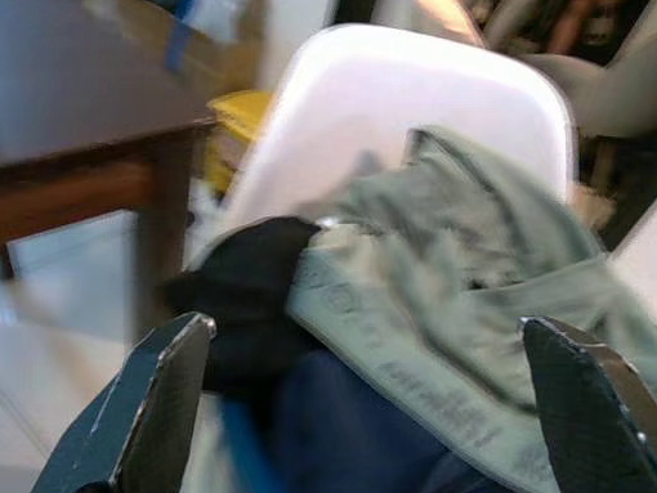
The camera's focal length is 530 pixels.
The camera is separated from the laundry at x=457, y=328 by 277 mm.
The camera is separated from pixel x=128, y=381 by 79 mm.
The camera is separated from pixel x=16, y=229 by 361 mm.
The camera is separated from pixel x=602, y=330 by 312 mm.
The camera is separated from pixel x=421, y=107 by 457 mm.
